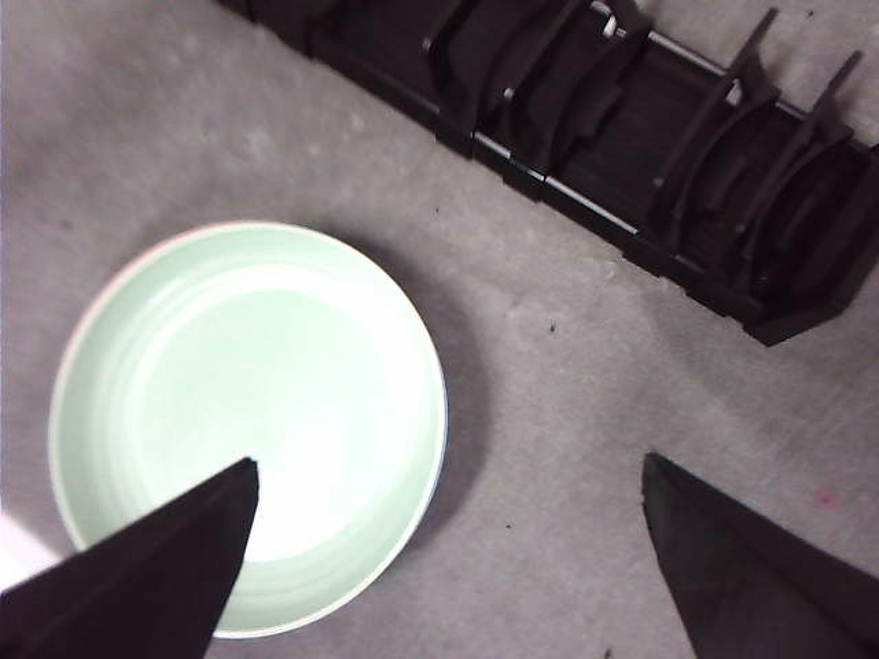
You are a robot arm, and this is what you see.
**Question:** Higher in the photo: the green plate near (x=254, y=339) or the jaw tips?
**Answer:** The green plate near (x=254, y=339)

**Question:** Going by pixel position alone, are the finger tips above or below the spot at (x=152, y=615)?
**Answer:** Above

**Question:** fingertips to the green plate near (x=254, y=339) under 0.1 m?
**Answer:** No

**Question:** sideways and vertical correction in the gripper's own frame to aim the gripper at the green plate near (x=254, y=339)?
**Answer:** 0.110 m left, 0.060 m down

